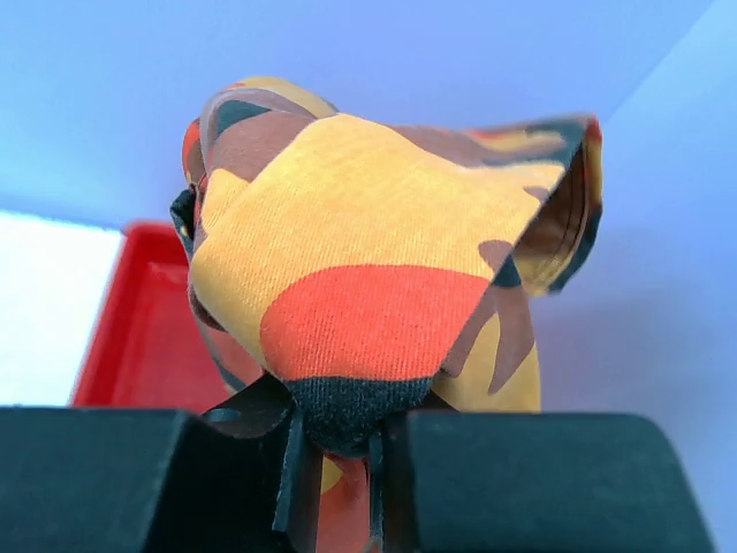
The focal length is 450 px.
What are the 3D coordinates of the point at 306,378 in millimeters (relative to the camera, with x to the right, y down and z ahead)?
(-11, 17, 81)

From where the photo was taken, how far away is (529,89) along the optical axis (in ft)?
1.341

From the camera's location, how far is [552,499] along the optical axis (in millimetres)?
31

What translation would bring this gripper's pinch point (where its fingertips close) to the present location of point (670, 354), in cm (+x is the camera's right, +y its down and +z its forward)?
(22.2, 3.4, 16.9)

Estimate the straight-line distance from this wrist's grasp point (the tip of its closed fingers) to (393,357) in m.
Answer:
0.070

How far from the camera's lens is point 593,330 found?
1.308ft

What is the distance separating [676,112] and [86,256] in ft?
2.235

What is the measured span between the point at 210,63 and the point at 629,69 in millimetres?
371

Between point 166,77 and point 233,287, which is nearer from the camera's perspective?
point 233,287

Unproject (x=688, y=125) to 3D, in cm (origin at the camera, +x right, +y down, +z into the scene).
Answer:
(24.2, -12.0, 33.8)

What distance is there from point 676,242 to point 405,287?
1.087 ft

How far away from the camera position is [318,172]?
0.097 metres

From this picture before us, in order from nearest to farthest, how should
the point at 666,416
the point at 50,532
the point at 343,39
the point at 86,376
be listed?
the point at 50,532 → the point at 666,416 → the point at 343,39 → the point at 86,376

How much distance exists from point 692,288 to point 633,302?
2.05 inches

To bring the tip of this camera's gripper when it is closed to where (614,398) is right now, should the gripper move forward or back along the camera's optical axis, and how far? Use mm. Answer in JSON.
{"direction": "forward", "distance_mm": 213}

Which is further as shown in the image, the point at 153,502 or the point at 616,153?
the point at 616,153

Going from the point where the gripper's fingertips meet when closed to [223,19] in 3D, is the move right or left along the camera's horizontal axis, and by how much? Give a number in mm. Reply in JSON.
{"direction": "left", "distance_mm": 115}

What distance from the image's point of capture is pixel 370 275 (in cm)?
8.5

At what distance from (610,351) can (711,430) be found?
100 millimetres

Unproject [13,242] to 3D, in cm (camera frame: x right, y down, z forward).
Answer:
(-47.1, -5.4, 59.0)

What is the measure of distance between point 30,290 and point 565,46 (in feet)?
2.151

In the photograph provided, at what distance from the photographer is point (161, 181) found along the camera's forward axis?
537mm

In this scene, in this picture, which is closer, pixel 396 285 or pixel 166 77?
pixel 396 285

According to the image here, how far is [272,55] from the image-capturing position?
0.397 m

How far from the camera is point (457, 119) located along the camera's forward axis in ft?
1.447

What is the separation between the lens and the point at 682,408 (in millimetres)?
303

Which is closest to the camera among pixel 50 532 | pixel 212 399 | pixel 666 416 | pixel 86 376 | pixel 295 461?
pixel 50 532
